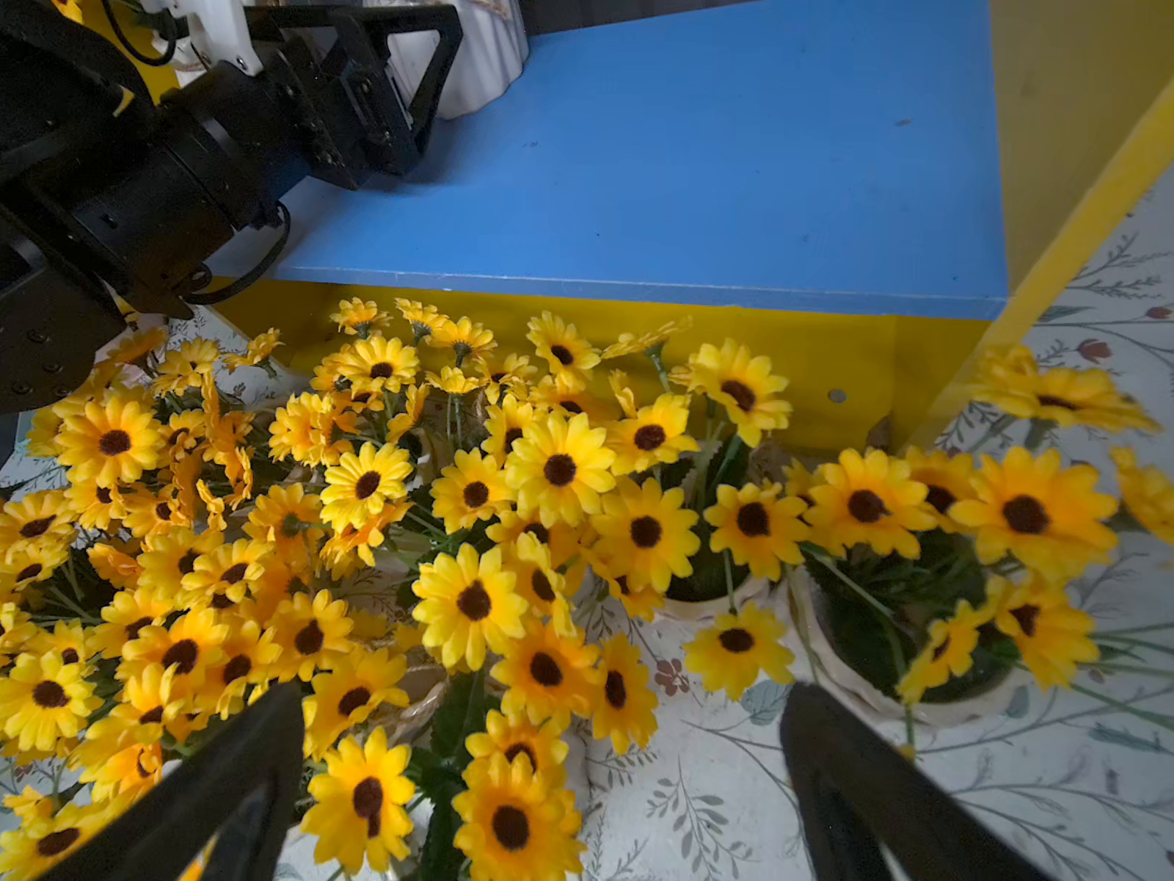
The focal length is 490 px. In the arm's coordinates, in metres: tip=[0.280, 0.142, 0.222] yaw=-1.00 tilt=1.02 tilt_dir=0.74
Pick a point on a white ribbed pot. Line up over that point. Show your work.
White ribbed pot: at (491, 56)
Where the gripper would land: (623, 728)
Gap right in the image ≈ -0.050 m
Gap up in the image ≈ 0.340 m
Image right, in the arm's axes = (cos(yaw), sin(yaw)) = (cos(-1.00), sin(-1.00)) = (0.540, -0.841)
Image up, in the arm's axes = (-sin(yaw), cos(yaw)) = (0.841, 0.540)
Move = gap right × image right + gap up × image up = -0.050 × (0.540, -0.841) + 0.340 × (0.841, 0.540) = (0.259, 0.226) m
New position = tip + move = (0.280, 0.142) + (0.259, 0.226) = (0.539, 0.368) m
Distance to move = √(0.259² + 0.226²) = 0.344 m
Lined up before moving (within 0.02 m)? 0.344 ≥ 0.02, so no
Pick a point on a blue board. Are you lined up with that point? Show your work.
Blue board: at (755, 154)
Where the gripper would land: (623, 728)
Gap right in the image ≈ 0.085 m
Gap up in the image ≈ 0.225 m
Image right, in the arm's axes = (cos(yaw), sin(yaw)) = (cos(-1.00), sin(-1.00)) = (0.540, -0.841)
Image up, in the arm's axes = (-sin(yaw), cos(yaw)) = (0.841, 0.540)
Move = gap right × image right + gap up × image up = 0.085 × (0.540, -0.841) + 0.225 × (0.841, 0.540) = (0.235, 0.050) m
New position = tip + move = (0.280, 0.142) + (0.235, 0.050) = (0.515, 0.192) m
Distance to move = √(0.235² + 0.050²) = 0.240 m
Lined up (within 0.02 m)? 0.240 ≥ 0.02, so no
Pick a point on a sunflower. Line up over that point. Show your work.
Sunflower: at (1038, 509)
Where the gripper would land: (623, 728)
Gap right in the image ≈ 0.131 m
Gap up in the image ≈ 0.052 m
Image right, in the arm's axes = (cos(yaw), sin(yaw)) = (cos(-1.00), sin(-1.00)) = (0.540, -0.841)
Image up, in the arm's axes = (-sin(yaw), cos(yaw)) = (0.841, 0.540)
Move = gap right × image right + gap up × image up = 0.131 × (0.540, -0.841) + 0.052 × (0.841, 0.540) = (0.114, -0.082) m
New position = tip + move = (0.280, 0.142) + (0.114, -0.082) = (0.394, 0.060) m
Distance to move = √(0.114² + (-0.082)²) = 0.140 m
Lined up before moving (within 0.02 m)? 0.140 ≥ 0.02, so no
